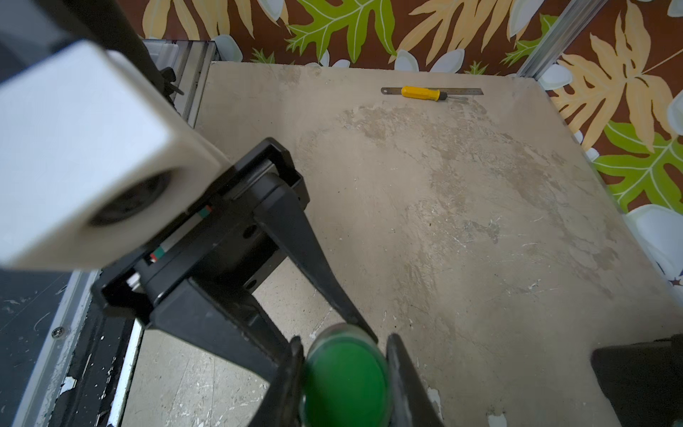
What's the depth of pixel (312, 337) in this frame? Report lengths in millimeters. Along the camera's viewing axis, pixel (312, 337) is 275 mm out.
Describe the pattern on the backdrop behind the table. Large tropical leaves
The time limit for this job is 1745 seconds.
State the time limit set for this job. The time limit is 1745 seconds.
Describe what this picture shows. A black gripper with a white housing is at a round green object above a worn beige tabletop, with a yellow-handled tool at the far edge and a leaf-patterned backdrop behind.
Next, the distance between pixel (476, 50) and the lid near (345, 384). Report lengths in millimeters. The distance separating pixel (476, 50) and the lid near (345, 384) is roughly 689 mm.
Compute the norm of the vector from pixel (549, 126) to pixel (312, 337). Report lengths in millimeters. distance from pixel (549, 126) to pixel (312, 337) is roughly 586 mm
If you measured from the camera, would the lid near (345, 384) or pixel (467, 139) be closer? Of the lid near (345, 384) and pixel (467, 139), the one in front from the camera's view is the lid near (345, 384).
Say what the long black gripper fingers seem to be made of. Black plastic
